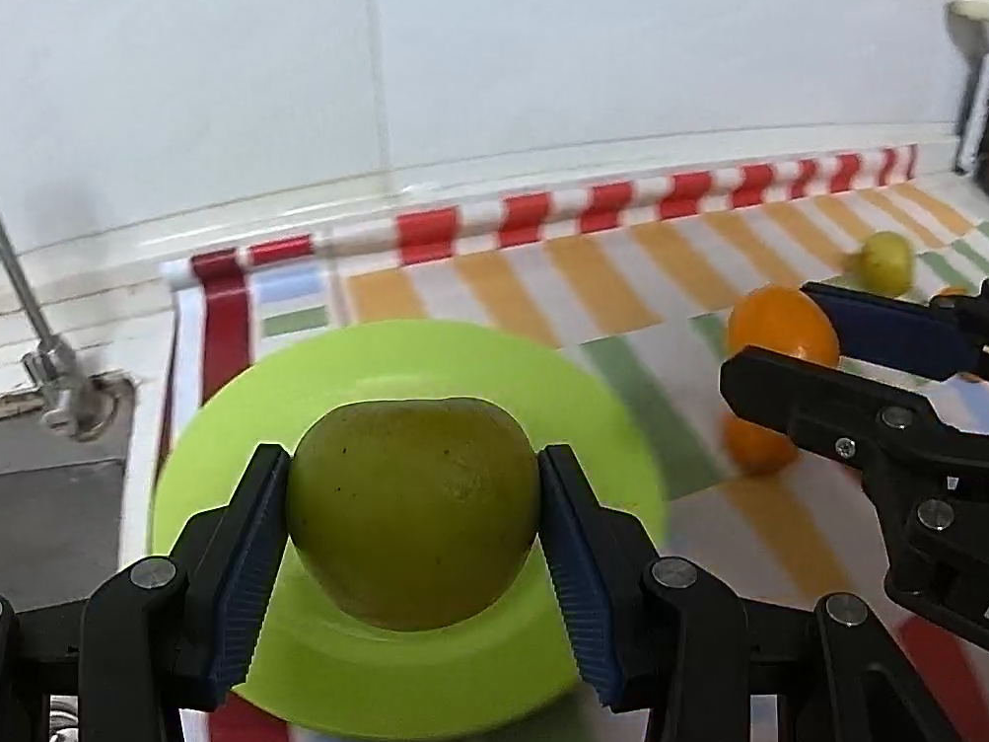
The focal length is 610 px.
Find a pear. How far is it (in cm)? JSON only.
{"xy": [415, 511], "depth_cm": 9.8}
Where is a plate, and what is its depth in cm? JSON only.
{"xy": [578, 393], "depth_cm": 28.8}
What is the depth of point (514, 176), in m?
0.422
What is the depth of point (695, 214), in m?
0.448
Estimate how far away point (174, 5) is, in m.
0.299
